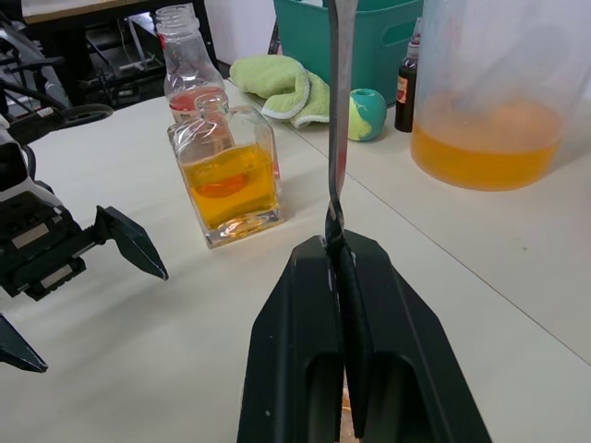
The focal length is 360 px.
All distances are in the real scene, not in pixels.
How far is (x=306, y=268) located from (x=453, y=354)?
3.0cm

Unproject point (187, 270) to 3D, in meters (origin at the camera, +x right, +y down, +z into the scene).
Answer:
(-0.104, 0.051, 0.345)

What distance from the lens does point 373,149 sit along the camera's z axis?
0.477 m

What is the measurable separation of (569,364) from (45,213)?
0.362 m

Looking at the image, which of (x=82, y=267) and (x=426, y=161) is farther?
(x=426, y=161)

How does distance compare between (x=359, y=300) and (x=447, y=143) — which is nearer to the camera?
(x=359, y=300)

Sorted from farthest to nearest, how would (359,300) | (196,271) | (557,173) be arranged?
(557,173) → (196,271) → (359,300)

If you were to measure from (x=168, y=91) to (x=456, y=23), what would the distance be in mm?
288

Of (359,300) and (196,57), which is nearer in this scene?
(359,300)

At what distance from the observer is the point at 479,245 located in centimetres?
34.1

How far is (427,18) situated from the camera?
0.364m

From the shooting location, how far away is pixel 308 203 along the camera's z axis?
1.331 feet

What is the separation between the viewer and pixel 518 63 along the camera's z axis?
12.38 inches

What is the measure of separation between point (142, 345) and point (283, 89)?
0.401 meters

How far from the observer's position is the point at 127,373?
0.886 ft

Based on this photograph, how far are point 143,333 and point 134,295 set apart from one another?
1.75 inches

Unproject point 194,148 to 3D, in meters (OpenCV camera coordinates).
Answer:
(-0.087, -0.059, 0.307)

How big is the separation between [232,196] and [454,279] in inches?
8.34

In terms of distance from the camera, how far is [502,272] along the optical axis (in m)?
0.313

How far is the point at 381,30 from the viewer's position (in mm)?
474

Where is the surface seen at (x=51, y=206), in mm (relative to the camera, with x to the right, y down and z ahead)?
(-155, -7, 226)

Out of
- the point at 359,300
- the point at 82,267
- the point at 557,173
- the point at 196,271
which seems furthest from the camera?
the point at 557,173

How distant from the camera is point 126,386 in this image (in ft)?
0.863
